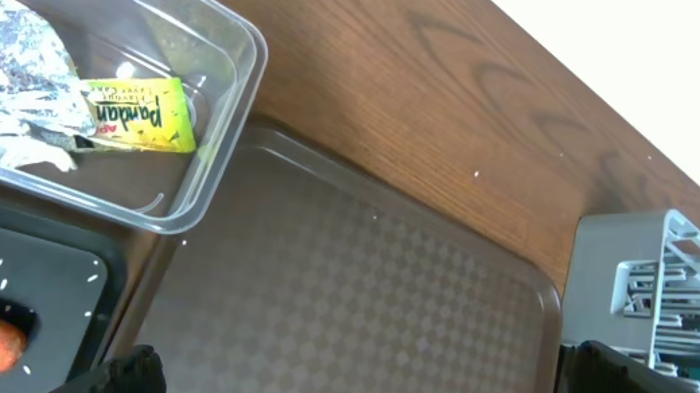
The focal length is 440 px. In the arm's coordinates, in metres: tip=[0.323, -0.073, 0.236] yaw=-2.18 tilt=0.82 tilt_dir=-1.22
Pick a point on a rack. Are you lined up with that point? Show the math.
Rack: at (657, 286)
Going straight down, the gripper lands at: (174, 314)
Error right in the image ≈ 0.428 m
Error up in the image ≈ 0.025 m
Image right, in the arm's axes = (cos(yaw), sin(yaw)) = (cos(-2.18), sin(-2.18)) = (-0.572, -0.820)
Image up, in the arm's axes = (-sin(yaw), cos(yaw)) = (0.820, -0.572)
Move = error right · image right + error up · image up = 0.428 · (-0.572, -0.820) + 0.025 · (0.820, -0.572) = (-0.224, -0.365) m
Goal = tip + move = (0.323, -0.073) + (-0.224, -0.365) = (0.099, -0.438) m
Length of the move = √((-0.224)² + (-0.365)²) = 0.428 m
Lined up (within 0.02 m)? 0.428 ≥ 0.02, so no
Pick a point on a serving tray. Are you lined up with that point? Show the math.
Serving tray: at (360, 320)
Going straight down, the gripper lands at: (174, 314)
Error right in the image ≈ 0.147 m
Error up in the image ≈ -0.007 m
Image right, in the arm's axes = (cos(yaw), sin(yaw)) = (cos(-2.18), sin(-2.18)) = (-0.572, -0.820)
Image up, in the arm's axes = (-sin(yaw), cos(yaw)) = (0.820, -0.572)
Move = error right · image right + error up · image up = 0.147 · (-0.572, -0.820) + (-0.007) · (0.820, -0.572) = (-0.090, -0.117) m
Goal = tip + move = (0.323, -0.073) + (-0.090, -0.117) = (0.233, -0.190) m
Length of the move = √((-0.090)² + (-0.117)²) = 0.148 m
Lined up (within 0.02 m)? 0.148 ≥ 0.02, so no
